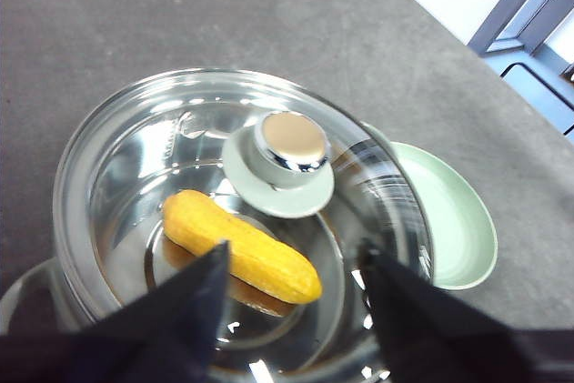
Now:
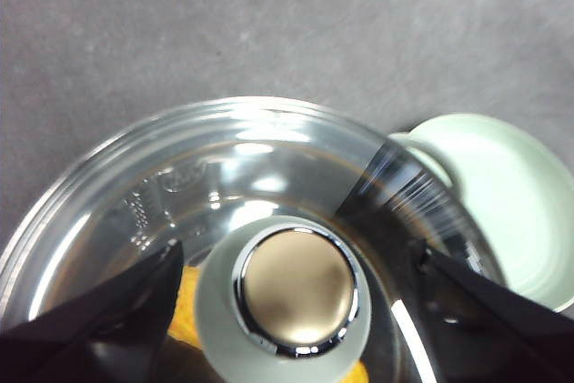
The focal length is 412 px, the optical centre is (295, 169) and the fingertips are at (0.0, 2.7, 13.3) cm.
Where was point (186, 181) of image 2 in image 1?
[198, 131]
